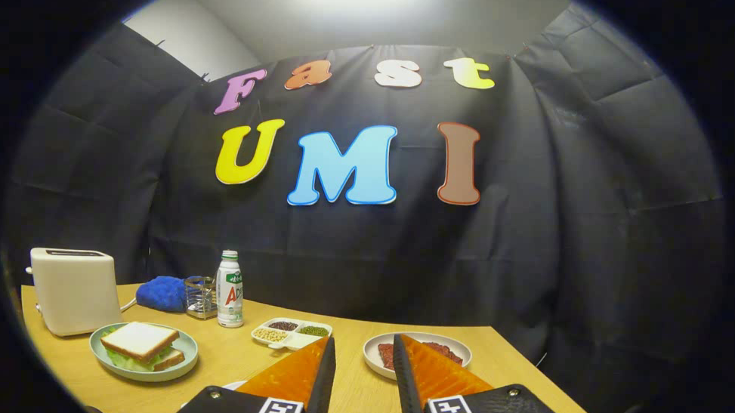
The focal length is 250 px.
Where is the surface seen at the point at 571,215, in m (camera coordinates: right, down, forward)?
(0.635, 0.001, 0.579)

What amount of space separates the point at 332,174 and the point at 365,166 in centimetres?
10.6

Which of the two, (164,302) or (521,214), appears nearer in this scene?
(164,302)

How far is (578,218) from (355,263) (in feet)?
2.35

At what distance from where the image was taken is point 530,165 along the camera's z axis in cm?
68.6

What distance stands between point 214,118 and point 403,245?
1.14 metres

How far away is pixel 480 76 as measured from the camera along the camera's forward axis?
2.697 ft

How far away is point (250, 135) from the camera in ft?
3.01

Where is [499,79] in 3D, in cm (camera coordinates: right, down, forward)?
(54.4, -64.2, 80.1)

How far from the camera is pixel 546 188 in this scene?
655mm

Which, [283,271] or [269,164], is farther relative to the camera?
[269,164]

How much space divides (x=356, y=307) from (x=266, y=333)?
12.24 inches

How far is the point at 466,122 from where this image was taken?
2.506 ft

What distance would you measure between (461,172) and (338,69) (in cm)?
75.7

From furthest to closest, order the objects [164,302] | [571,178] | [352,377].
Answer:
[571,178], [164,302], [352,377]

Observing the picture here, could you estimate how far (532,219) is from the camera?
64.2 cm

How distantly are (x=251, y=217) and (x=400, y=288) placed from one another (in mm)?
568

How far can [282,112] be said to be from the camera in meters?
0.92

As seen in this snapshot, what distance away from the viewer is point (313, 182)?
2.562ft

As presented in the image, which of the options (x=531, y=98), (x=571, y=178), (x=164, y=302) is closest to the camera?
(x=164, y=302)

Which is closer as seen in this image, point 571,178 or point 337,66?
point 571,178

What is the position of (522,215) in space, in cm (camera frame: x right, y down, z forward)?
(47.3, 1.5, 65.4)

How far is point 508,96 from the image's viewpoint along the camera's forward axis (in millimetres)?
771
